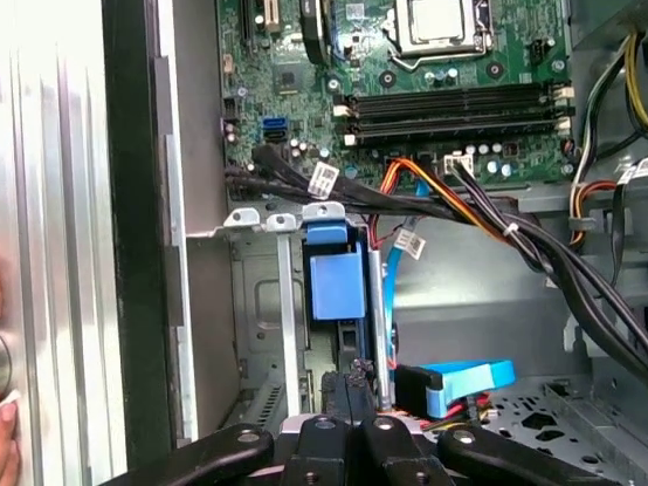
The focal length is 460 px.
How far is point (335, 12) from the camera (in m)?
0.333
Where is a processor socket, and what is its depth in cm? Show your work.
Position in the image: (440, 22)
Edge pixels: (384, 29), (491, 17)
Size in the image = √((491 − 384)² + (29 − 17)²) = 108 px
Physical size ≈ 7.6 cm
Depth = focal length × physical size / size in the image = 460 × 7.6 / 108 = 32.4 cm
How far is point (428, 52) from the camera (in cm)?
32.5
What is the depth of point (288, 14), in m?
0.336
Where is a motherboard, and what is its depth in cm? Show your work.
Position in the image: (378, 43)
Edge pixels: (220, 55), (567, 55)
Size in the image = 567 − 220 = 347 px
Physical size ≈ 24.7 cm
Depth = focal length × physical size / size in the image = 460 × 24.7 / 347 = 32.7 cm
